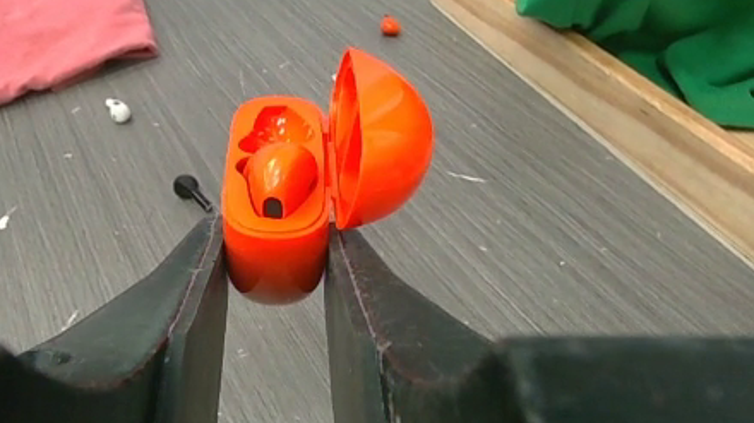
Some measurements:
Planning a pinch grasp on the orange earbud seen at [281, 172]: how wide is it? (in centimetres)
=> 1.3 centimetres
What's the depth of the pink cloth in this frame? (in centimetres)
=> 55.1 centimetres
